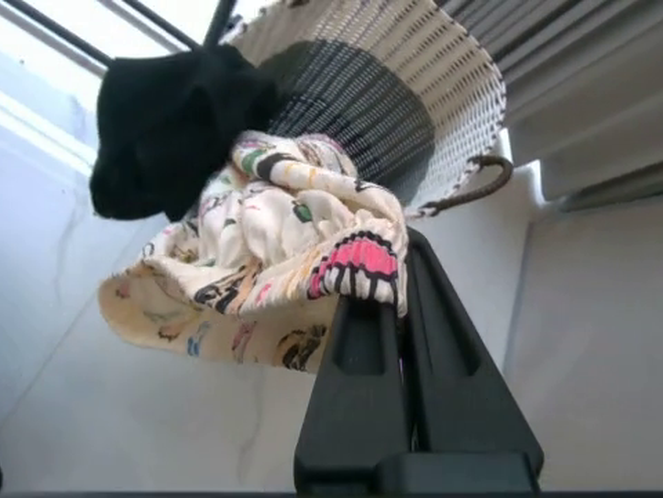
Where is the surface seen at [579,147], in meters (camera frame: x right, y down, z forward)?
(0.622, -0.255, 1.081)

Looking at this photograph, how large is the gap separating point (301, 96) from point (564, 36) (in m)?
0.564

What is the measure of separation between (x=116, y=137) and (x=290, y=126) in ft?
1.285

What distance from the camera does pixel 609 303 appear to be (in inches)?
41.19

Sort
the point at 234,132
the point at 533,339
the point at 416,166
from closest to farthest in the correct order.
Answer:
the point at 234,132 < the point at 416,166 < the point at 533,339

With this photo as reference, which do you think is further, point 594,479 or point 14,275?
point 594,479

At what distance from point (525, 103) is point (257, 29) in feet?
2.336

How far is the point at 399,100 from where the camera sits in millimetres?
845

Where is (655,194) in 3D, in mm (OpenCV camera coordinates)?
(807, -136, 1059)

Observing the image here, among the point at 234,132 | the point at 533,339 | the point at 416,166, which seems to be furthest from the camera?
the point at 533,339

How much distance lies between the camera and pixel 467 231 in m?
1.177

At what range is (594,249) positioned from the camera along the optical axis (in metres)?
1.126

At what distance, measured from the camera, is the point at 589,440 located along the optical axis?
96.4 centimetres

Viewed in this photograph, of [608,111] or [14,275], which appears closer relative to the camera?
[14,275]

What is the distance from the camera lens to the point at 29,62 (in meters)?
0.717

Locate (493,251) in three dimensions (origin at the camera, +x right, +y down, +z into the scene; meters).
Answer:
(0.450, 0.005, 1.211)

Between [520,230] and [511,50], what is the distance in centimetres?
52.6

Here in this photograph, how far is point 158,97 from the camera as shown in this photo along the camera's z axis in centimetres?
51.8

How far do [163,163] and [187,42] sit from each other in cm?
43.3

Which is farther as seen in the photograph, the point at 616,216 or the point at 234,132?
the point at 616,216

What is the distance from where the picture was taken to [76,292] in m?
0.668

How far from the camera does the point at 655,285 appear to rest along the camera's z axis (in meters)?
0.978

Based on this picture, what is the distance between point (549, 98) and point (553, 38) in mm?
140
